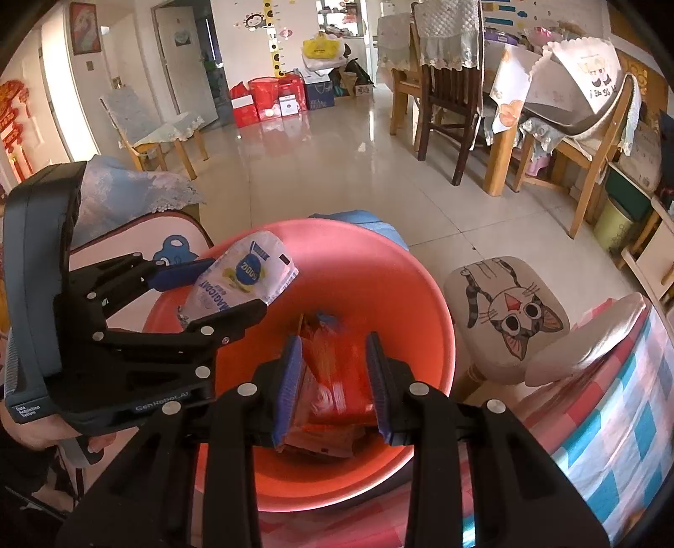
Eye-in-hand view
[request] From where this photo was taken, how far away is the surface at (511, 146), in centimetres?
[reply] Maybe 86.1 centimeters.
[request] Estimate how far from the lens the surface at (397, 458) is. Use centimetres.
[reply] Estimated at 10.2 centimeters.
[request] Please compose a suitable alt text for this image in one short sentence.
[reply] A black gripper holds a small packet over a round, reddish-orange container in a home.
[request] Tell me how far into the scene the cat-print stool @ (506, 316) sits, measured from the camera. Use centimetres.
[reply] I'd estimate 39.0 centimeters.
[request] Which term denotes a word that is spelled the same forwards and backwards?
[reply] A palindrome
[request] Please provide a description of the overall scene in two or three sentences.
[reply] The photograph shows a home interior in which a black hand-held gripper grasps a small, mostly white packet with a blue label above a round, reddish-orange container. Another gripper's black jaws extend from the bottom edge of the image. Chairs, a covered table, and a group of bags and boxes appear in the background.
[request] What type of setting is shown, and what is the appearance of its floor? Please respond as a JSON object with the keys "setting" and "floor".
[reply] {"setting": "home interior", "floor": "glossy, light-coloured tiles"}
